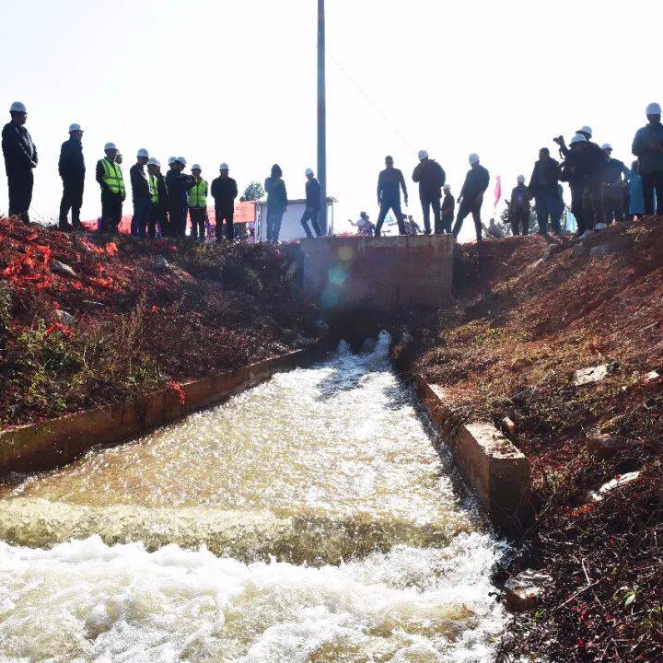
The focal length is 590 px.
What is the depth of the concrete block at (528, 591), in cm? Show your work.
Edge pixels: (503, 587), (551, 587)
Real size ≈ 24.6 cm
Apparent size = 551 - 503 = 48 px
Depth = focal length · real size / apparent size = 590 · 24.6 / 48 = 302.4 cm
